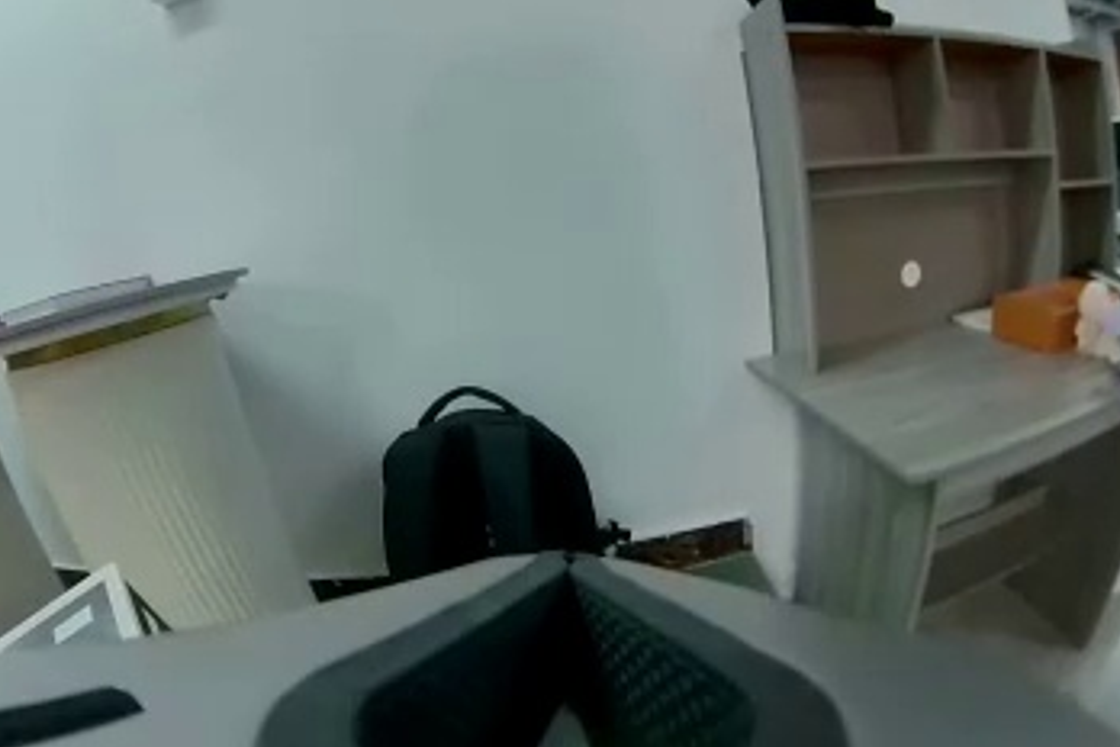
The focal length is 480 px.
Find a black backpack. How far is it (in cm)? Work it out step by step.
Position in the image: (481, 481)
Edge pixels: (386, 489), (577, 462)
Size in the image = √((577 - 386)² + (489 - 462)²) = 193 px
Physical size ≈ 27.0 cm
Distance from the camera = focal length × physical size / size in the image = 480 × 27.0 / 193 = 67.2 cm
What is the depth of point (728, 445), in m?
0.90
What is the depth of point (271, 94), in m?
0.71
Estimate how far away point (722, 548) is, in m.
0.94
